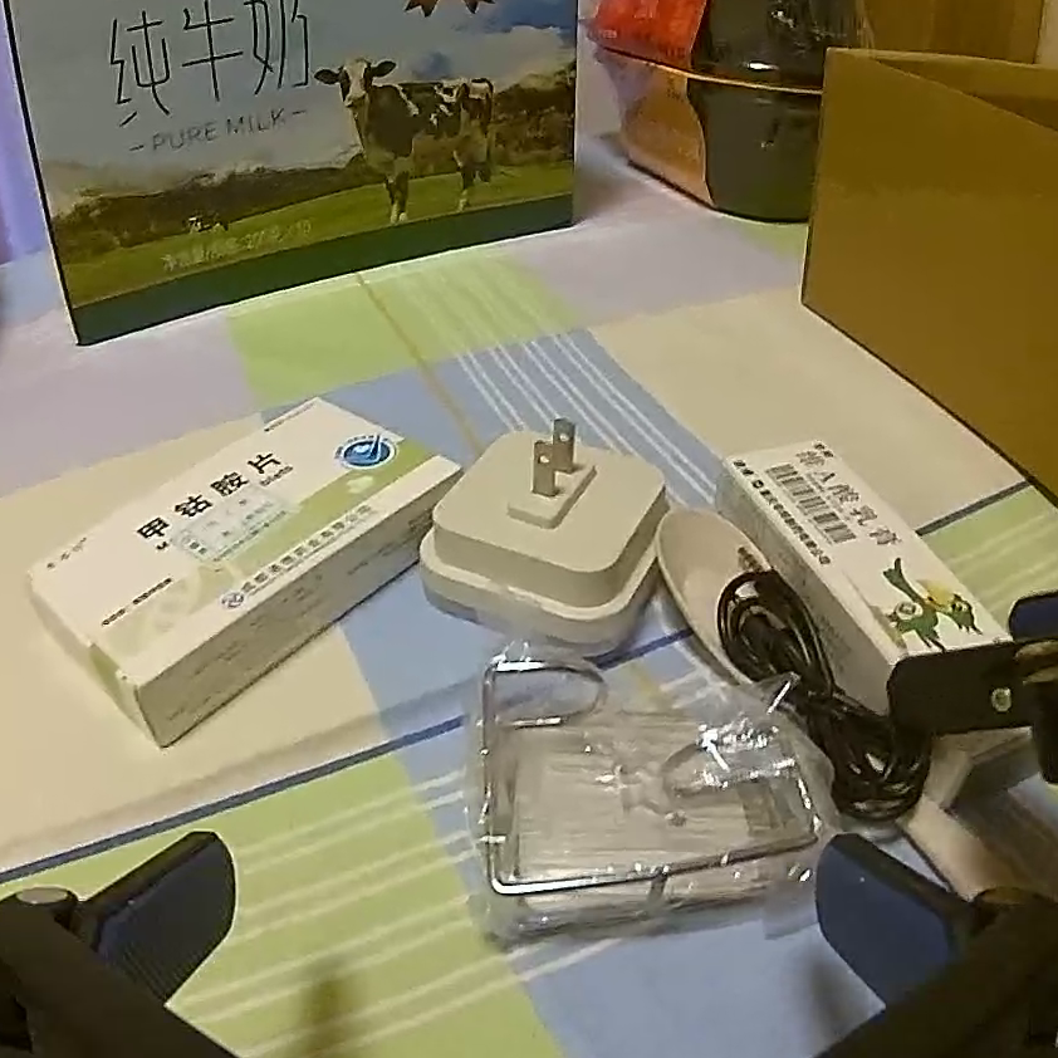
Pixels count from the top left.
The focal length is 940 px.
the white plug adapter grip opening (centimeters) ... 6.4
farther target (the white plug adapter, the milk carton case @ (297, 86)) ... milk carton case
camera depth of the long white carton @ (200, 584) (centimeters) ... 25.0
